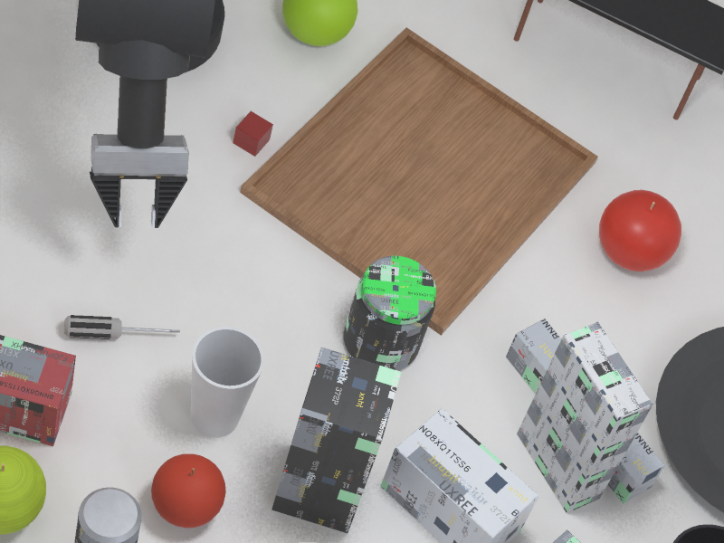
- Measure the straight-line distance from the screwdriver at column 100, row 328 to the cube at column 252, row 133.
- 0.28 m
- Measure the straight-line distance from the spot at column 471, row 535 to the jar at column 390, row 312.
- 0.22 m
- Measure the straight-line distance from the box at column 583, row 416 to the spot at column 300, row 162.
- 0.45 m
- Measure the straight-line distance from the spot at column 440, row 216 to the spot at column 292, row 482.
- 0.39 m
